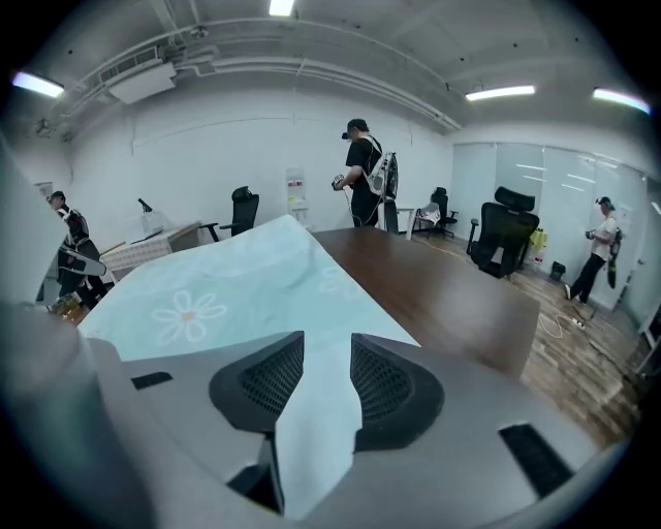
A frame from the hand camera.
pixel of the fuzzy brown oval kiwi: not in this picture
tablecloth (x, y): (239,280)
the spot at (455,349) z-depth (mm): 170
